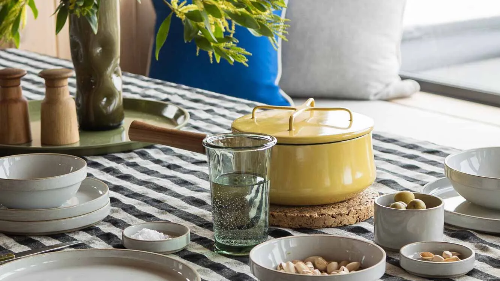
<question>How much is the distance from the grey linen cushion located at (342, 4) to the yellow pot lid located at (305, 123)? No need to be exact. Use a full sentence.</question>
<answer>The 3D distance between the grey linen cushion located at (342, 4) and the yellow pot lid located at (305, 123) comes to 1.4 meters.</answer>
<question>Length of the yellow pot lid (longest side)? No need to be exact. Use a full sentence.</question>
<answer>Based on the photo, the length of the yellow pot lid is estimated at 0.2 meters.</answer>
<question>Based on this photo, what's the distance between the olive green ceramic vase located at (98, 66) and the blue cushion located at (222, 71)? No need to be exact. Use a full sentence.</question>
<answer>The real-world distance between the olive green ceramic vase located at (98, 66) and the blue cushion located at (222, 71) is approximately 0.9 meters.</answer>
